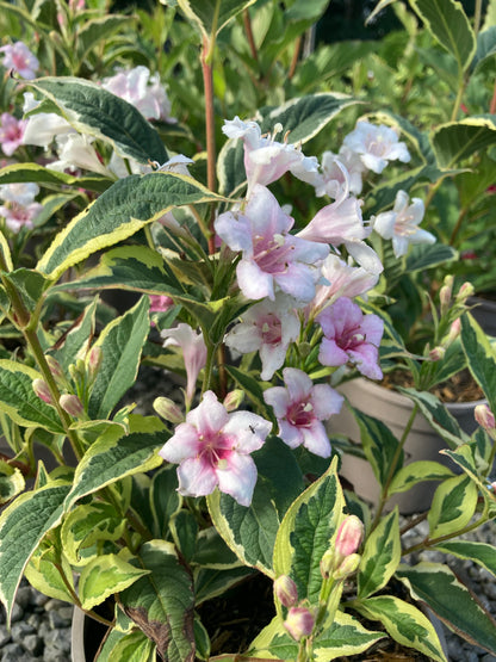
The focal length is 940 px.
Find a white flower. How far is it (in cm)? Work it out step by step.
Pixel: (403, 224)
Endpoints: (402, 191), (404, 254)
Apparent size = √((404 - 402)² + (254 - 191)²) = 63 px
Real size ≈ 3.5 cm
Depth = focal length · real size / apparent size = 940 · 3.5 / 63 = 52.2 cm
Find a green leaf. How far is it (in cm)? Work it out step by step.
Pixel: (121, 215)
Endpoints: (37, 267), (192, 179)
Apparent size = √((192 - 37)² + (267 - 179)²) = 178 px
Real size ≈ 6.8 cm
Depth = focal length · real size / apparent size = 940 · 6.8 / 178 = 35.9 cm
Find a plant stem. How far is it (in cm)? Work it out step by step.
Pixel: (209, 128)
Endpoints: (206, 37), (211, 252)
Apparent size = √((211 - 206)² + (252 - 37)²) = 215 px
Real size ≈ 10.0 cm
Depth = focal length · real size / apparent size = 940 · 10.0 / 215 = 43.7 cm
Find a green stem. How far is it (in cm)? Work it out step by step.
Pixel: (394, 465)
Endpoints: (371, 530), (416, 403)
Apparent size = √((416 - 371)² + (530 - 403)²) = 135 px
Real size ≈ 7.4 cm
Depth = focal length · real size / apparent size = 940 · 7.4 / 135 = 51.5 cm
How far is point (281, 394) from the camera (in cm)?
41.7
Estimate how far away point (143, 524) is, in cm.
48.1
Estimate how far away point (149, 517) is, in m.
0.484
